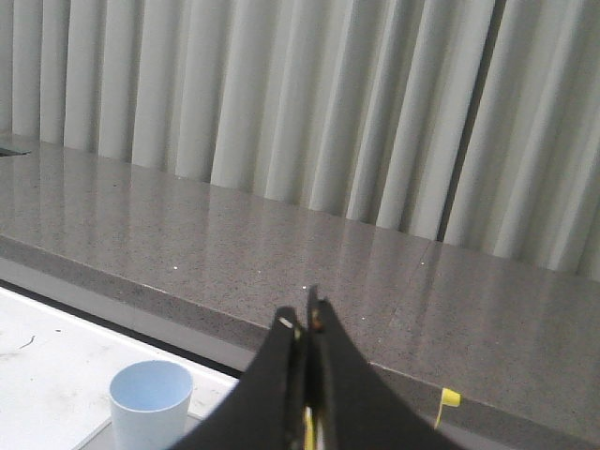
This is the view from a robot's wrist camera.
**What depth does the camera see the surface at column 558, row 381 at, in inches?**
23

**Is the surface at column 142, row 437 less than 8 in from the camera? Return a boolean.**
False

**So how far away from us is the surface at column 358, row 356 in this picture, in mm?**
88

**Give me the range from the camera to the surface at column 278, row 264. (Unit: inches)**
33

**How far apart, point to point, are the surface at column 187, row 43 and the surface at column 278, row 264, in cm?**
82

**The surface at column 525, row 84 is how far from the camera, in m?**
1.03

